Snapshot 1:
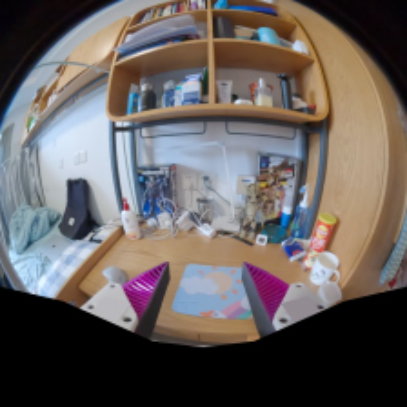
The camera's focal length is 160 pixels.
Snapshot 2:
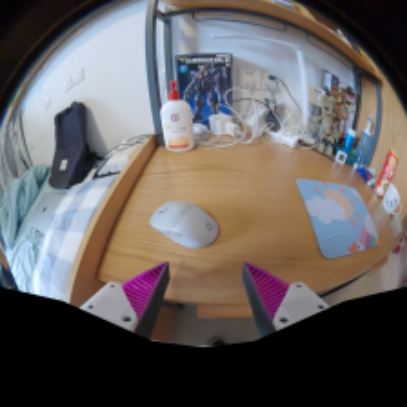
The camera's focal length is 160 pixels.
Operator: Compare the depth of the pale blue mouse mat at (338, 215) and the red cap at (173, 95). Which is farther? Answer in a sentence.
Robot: As for the pale blue mouse mat at (338, 215) and the red cap at (173, 95), the farther away is the red cap.
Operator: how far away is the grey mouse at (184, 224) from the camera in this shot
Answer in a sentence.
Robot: Seen from the camera, the grey mouse at (184, 224) lies at a depth of 22.7 centimeters.
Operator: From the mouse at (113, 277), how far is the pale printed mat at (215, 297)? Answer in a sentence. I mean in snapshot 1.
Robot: The straight-line distance between the mouse at (113, 277) and the pale printed mat at (215, 297) is 34.2 centimeters.
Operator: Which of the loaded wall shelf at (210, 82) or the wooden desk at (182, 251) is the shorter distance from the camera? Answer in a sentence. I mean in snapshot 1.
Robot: Looking at the loaded wall shelf at (210, 82) and the wooden desk at (182, 251), the camera sits closer to the loaded wall shelf.
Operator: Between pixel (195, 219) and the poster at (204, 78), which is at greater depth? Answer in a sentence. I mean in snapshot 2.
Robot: Between the poster at (204, 78) and pixel (195, 219), the one that lies farther from the camera is the poster at (204, 78).
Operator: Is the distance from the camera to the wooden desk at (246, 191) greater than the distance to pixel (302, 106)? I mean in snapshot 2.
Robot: No
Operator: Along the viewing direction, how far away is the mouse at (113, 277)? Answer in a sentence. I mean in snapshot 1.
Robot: By my estimate, the mouse at (113, 277) is 43.0 centimeters from the camera.
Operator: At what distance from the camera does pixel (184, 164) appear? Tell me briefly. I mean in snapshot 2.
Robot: The depth of pixel (184, 164) is 39.1 centimeters.
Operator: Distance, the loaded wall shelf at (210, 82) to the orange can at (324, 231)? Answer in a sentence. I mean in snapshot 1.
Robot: The loaded wall shelf at (210, 82) and the orange can at (324, 231) are 61.0 centimeters apart.
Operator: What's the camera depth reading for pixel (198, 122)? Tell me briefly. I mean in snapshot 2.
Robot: The depth at pixel (198, 122) is 53.8 centimeters.
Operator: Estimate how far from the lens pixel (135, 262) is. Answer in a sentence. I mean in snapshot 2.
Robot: Seen from the camera, pixel (135, 262) lies at a depth of 22.0 centimeters.
